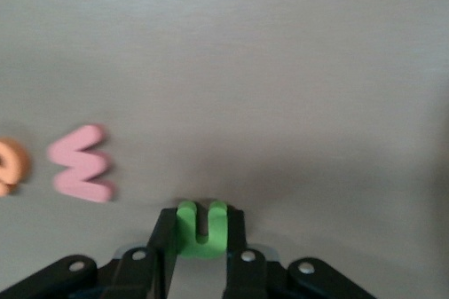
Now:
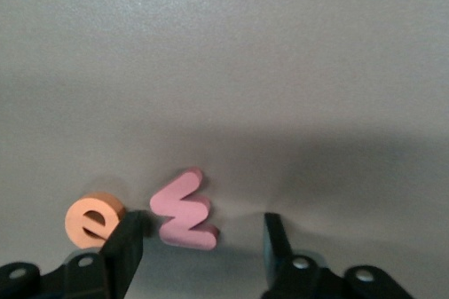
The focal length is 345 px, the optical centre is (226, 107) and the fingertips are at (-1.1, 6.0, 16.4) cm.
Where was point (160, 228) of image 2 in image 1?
[54, 176]
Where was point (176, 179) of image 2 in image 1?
[76, 131]
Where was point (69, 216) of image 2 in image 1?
out of view
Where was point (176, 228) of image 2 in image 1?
[70, 178]
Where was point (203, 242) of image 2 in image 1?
[95, 194]
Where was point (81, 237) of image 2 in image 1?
out of view
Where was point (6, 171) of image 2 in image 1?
out of view
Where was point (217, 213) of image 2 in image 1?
[116, 169]
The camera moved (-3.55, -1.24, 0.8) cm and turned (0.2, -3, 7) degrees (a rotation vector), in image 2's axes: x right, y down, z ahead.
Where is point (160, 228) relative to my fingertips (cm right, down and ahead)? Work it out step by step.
Match in image 1: (54, 176)
Lens distortion: small
Corrected for the turn = (54, 176) rotated by (-0.2, 3, -7) degrees = (85, 195)
Disparity in x = 85 − 160 = -75 px
Pixels from centre = 85 − 226 = -141 px
Depth = (focal length × move right − pixels from centre × move ahead) ÷ disparity = (345 × (-3.55) − (-141) × 0.8) ÷ (-75) = (-1224.75 − (-112.8)) ÷ (-75) = -1111.95 ÷ (-75) = 14.8 cm
Right of the camera = (x − centre x) × depth ÷ focal length = (160 − 226) × 14.8 ÷ 345 = -2.8 cm
Down from the camera = (y − centre y) × depth ÷ focal length = (228 − 107) × 14.8 ÷ 345 = 5.2 cm
Offset = (right, down, depth) − fingertips = (-2.8, 5.2, 14.8) − (-1.1, 6.0, 16.4) = (-1.7, -0.8, -1.6) cm
Is that point where the fingertips would close? yes
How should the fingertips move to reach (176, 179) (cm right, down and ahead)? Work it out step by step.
Match in image 1: (76, 131)
Lens distortion: small
Corrected for the turn = (76, 131) rotated by (-0.2, 3, -7) degrees = (101, 148)
Disparity in x = 101 − 176 = -75 px
Pixels from centre = 101 − 226 = -125 px
Depth = (focal length × move right − pixels from centre × move ahead) ÷ disparity = (345 × (-3.55) − (-125) × 0.8) ÷ (-75) = (-1224.75 − (-100)) ÷ (-75) = -1124.75 ÷ (-75) = 15.0 cm
Right of the camera = (x − centre x) × depth ÷ focal length = (176 − 226) × 15.0 ÷ 345 = -2.2 cm
Down from the camera = (y − centre y) × depth ÷ focal length = (179 − 107) × 15.0 ÷ 345 = 3.1 cm
Offset = (right, down, depth) − fingertips = (-2.2, 3.1, 15.0) − (-1.1, 6.0, 16.4) = (-1.1, -2.9, -1.4) cm
Is that point where the fingertips would close? no
